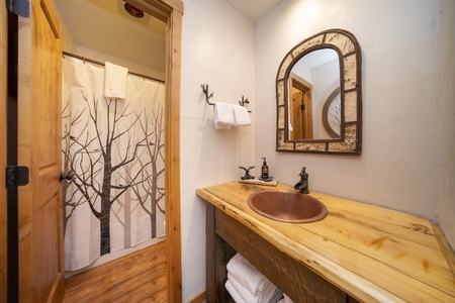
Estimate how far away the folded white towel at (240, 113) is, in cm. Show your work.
Edge pixels: (239, 105), (239, 126)
Actual size ≈ 15.2 cm
Size in pixels = 126 − 105 = 21 px
Focal length ≈ 150 px
Depth = focal length × actual size ÷ size in pixels = 150 × 15.2 ÷ 21 = 108.6 cm
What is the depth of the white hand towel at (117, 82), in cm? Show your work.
Edge pixels: (114, 64), (112, 98)
Actual size ≈ 30.8 cm
Size in pixels = √((114 − 112)² + (98 − 64)²) = 34 px
Depth = focal length × actual size ÷ size in pixels = 150 × 30.8 ÷ 34 = 135.9 cm
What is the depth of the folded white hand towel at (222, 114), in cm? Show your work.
Edge pixels: (223, 102), (223, 128)
Actual size ≈ 17.9 cm
Size in pixels = 128 − 102 = 26 px
Depth = focal length × actual size ÷ size in pixels = 150 × 17.9 ÷ 26 = 103.3 cm
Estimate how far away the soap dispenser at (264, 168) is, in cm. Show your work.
Edge pixels: (263, 157), (265, 180)
Actual size ≈ 18.5 cm
Size in pixels = √((265 − 263)² + (180 − 157)²) = 23 px
Depth = focal length × actual size ÷ size in pixels = 150 × 18.5 ÷ 23 = 120.7 cm
